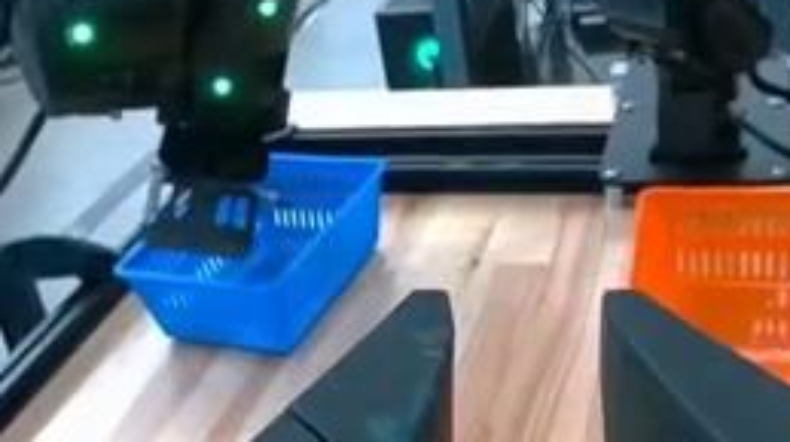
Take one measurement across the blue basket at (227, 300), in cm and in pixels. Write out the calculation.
Physical size: about 15.7 cm
Edges: (167, 331), (380, 189)
Apparent size = sqrt((380 - 167)^2 + (331 - 189)^2) = 256 px
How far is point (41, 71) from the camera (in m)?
0.413
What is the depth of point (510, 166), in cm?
70.1
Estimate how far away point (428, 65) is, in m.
2.209
